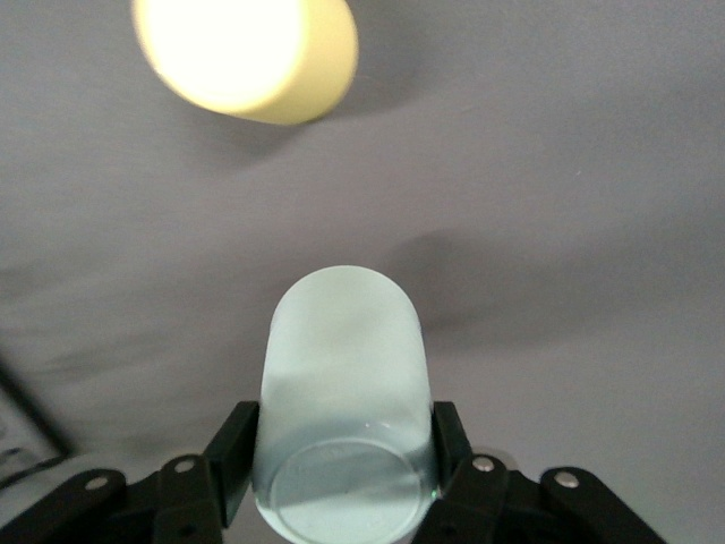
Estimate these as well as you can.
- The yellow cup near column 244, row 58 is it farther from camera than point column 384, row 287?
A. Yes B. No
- B
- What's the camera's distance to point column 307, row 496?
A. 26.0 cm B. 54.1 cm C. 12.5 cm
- C
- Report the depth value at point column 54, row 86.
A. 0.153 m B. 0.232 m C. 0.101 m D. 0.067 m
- B
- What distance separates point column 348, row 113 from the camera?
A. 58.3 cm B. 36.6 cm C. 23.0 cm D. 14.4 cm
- C
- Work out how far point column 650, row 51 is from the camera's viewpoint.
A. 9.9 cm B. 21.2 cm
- B
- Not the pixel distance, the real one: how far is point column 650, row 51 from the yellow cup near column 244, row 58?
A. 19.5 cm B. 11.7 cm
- A
